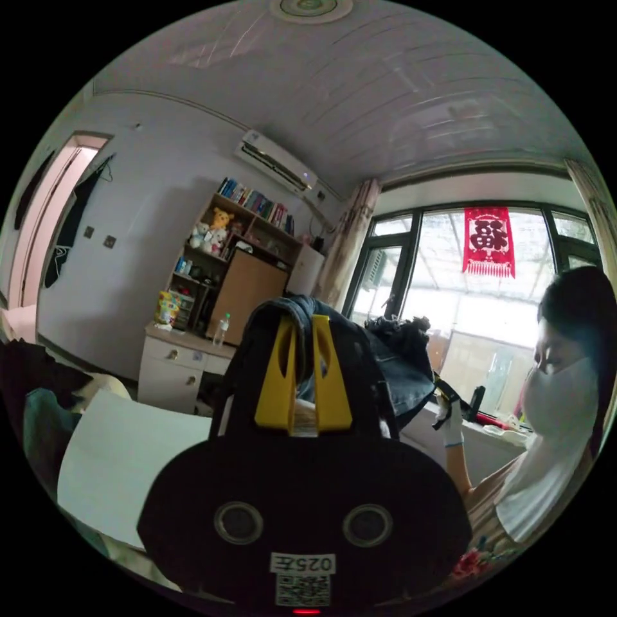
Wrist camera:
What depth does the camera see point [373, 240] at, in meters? Approx. 2.38 m
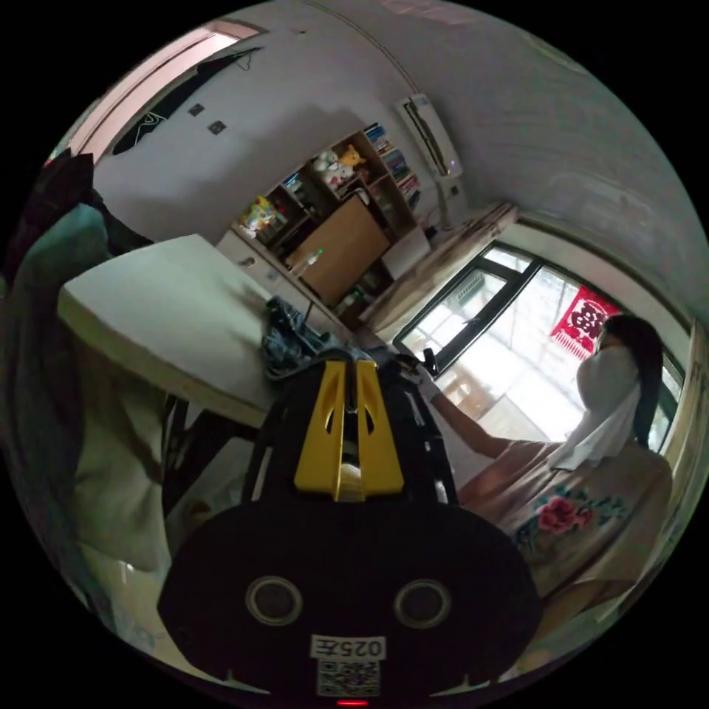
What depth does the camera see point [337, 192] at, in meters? Approx. 1.51 m
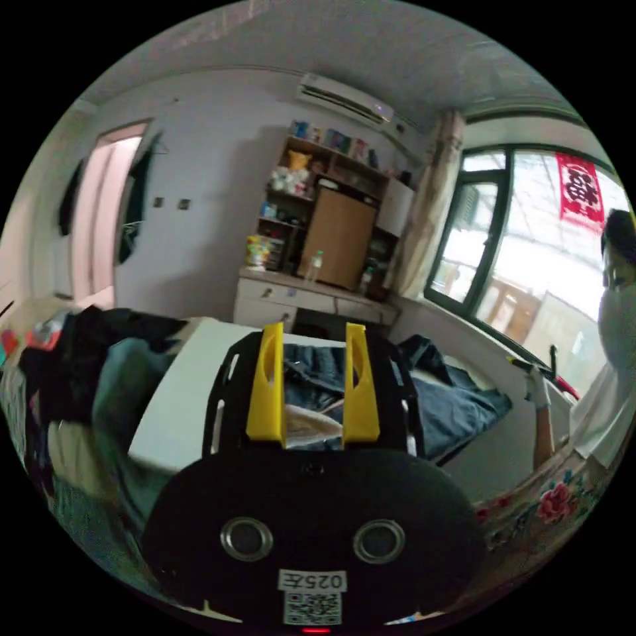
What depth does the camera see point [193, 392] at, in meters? Approx. 0.36 m
